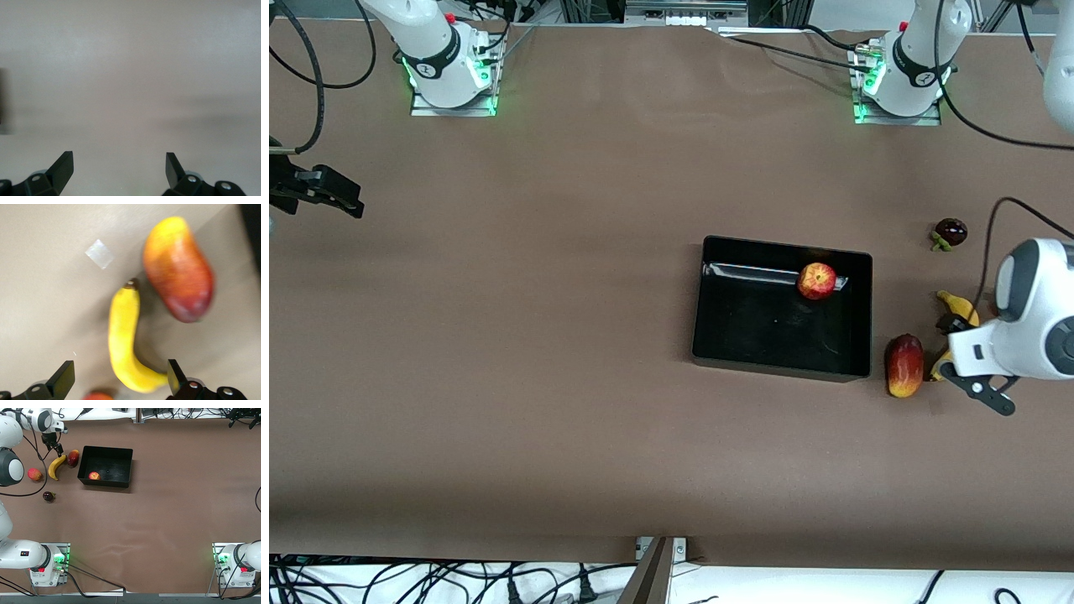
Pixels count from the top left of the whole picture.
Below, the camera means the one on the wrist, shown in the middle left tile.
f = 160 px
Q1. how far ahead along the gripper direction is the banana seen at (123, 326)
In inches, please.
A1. 1.3in.

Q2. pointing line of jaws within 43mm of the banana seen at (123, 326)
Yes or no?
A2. Yes.

